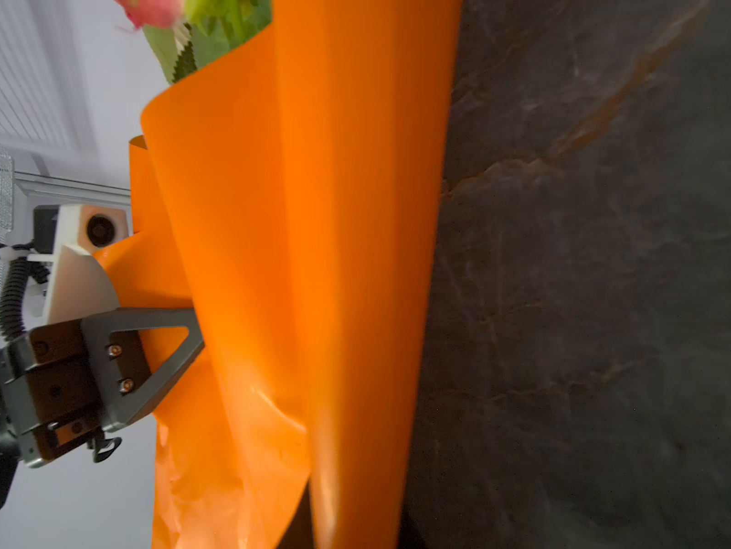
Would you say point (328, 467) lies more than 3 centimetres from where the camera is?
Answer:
yes
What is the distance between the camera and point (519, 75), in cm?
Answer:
Point (519, 75) sits about 10 centimetres away.
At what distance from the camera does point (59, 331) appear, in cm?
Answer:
The depth is 16 centimetres.
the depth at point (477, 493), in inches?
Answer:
I'd say 4 inches.
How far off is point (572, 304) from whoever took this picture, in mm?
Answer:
It's 90 millimetres away.
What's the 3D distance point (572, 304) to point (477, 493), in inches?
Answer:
Estimated: 3 inches.
